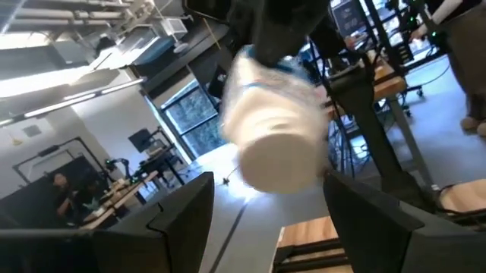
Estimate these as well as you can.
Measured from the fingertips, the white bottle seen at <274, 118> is 3 cm away.
